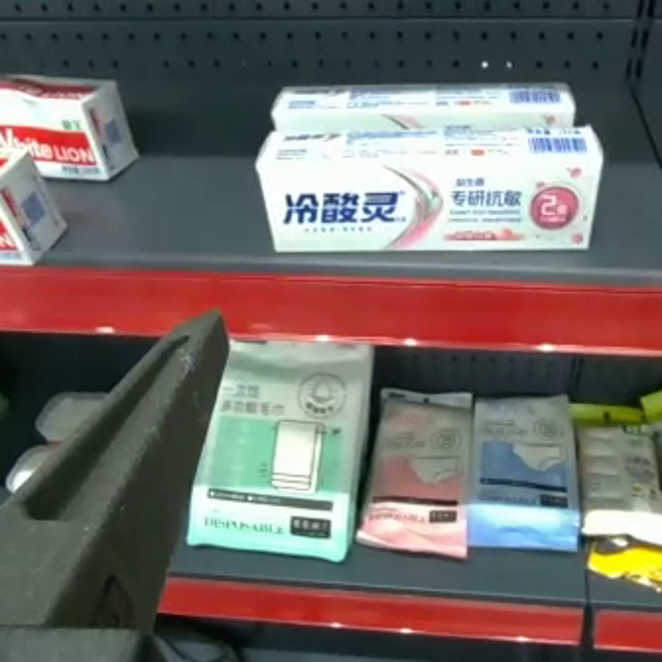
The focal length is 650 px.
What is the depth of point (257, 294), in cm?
37.6
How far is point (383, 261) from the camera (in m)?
0.38
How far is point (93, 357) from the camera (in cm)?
85.6
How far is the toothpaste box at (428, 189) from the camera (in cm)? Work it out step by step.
Actual span ≈ 18.3 cm
Edge pixels: (263, 191), (598, 188)
Apparent span = sqrt((598 - 263)^2 + (191 - 188)^2) = 335 px
Distance = focal length * actual span / apparent span = 650 * 18.3 / 335 = 35.5 cm
